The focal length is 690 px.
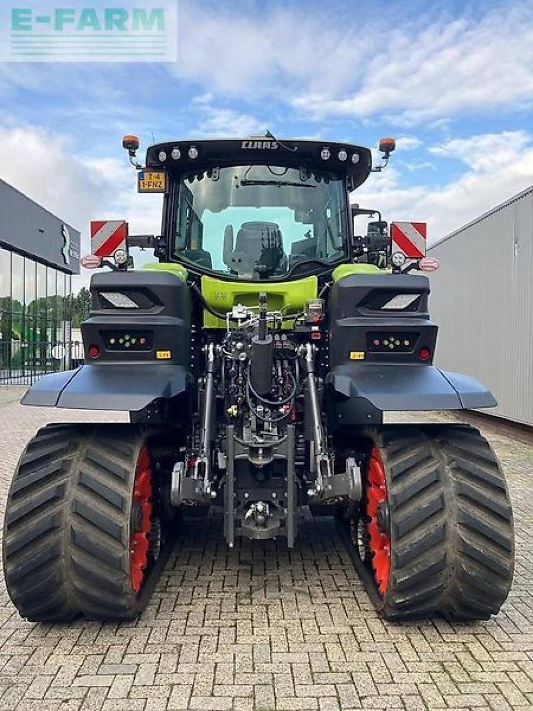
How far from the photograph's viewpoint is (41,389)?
3871 mm

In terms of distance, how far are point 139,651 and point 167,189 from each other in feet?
10.7

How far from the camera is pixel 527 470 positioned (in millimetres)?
9109

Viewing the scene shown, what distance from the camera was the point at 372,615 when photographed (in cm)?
414

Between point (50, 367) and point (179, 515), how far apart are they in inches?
941

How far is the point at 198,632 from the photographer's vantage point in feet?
12.8

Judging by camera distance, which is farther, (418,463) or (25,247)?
(25,247)

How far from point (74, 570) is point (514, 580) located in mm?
3005

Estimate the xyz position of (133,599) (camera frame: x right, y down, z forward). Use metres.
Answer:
(-0.74, 1.36, 3.86)

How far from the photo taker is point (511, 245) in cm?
1199

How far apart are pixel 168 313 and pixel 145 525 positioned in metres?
1.33

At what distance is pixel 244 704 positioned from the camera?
3.15m

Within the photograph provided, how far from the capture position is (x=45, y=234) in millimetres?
27828

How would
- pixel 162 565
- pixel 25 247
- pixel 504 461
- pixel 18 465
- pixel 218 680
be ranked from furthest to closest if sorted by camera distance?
pixel 25 247
pixel 504 461
pixel 162 565
pixel 18 465
pixel 218 680

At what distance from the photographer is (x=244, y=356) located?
4.44 m

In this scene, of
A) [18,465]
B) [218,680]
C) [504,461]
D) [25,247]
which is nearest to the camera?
[218,680]

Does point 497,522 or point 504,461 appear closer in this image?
point 497,522

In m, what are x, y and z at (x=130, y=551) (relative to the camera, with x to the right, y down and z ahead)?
(-0.76, 1.09, 3.87)

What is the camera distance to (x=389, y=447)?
4.00 m

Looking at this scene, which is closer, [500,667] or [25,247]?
[500,667]

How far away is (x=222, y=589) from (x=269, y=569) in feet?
1.62

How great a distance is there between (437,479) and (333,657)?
109 centimetres

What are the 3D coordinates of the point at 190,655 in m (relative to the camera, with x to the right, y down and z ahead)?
(-0.39, 1.56, 3.62)
